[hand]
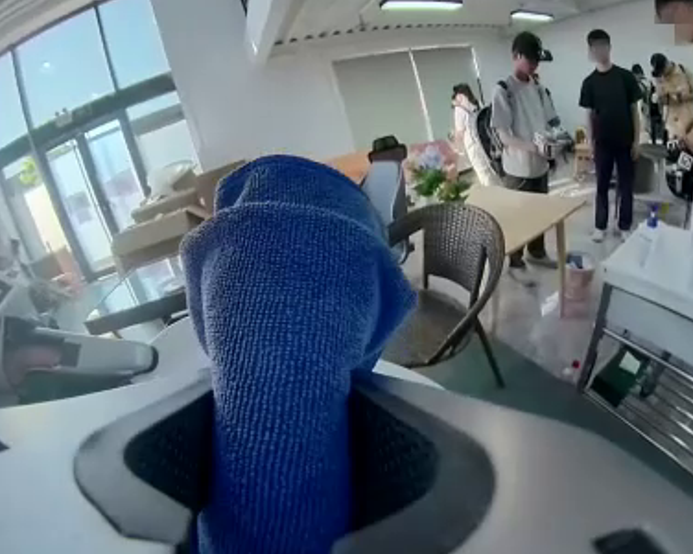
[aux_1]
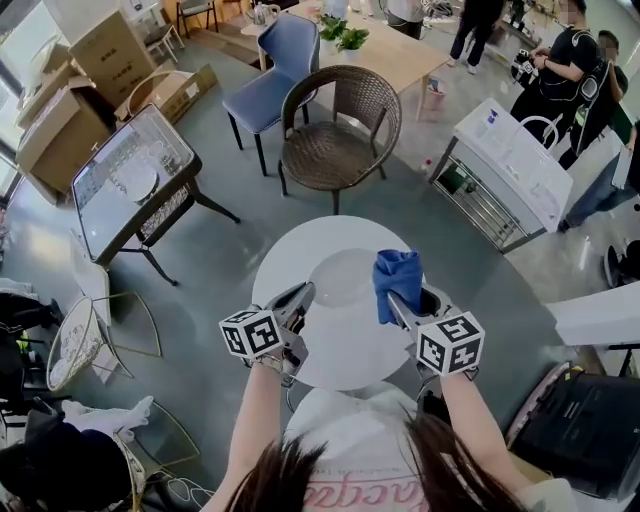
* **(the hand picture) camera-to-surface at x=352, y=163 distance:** 13.7 feet
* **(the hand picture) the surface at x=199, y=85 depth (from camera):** 9.7 feet
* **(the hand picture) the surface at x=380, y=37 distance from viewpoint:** 12.3 feet
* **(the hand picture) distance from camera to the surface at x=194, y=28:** 8.5 feet
